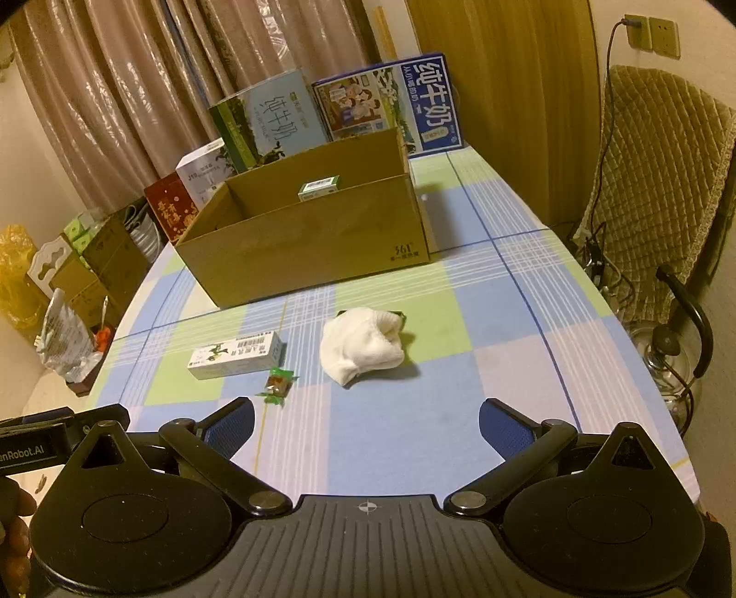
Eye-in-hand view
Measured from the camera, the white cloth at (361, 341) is 31.0 cm away.
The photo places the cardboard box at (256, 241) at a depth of 41.5 cm.
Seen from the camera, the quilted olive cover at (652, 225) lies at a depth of 56.0 cm.
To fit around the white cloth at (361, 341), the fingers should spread 9.0 cm.
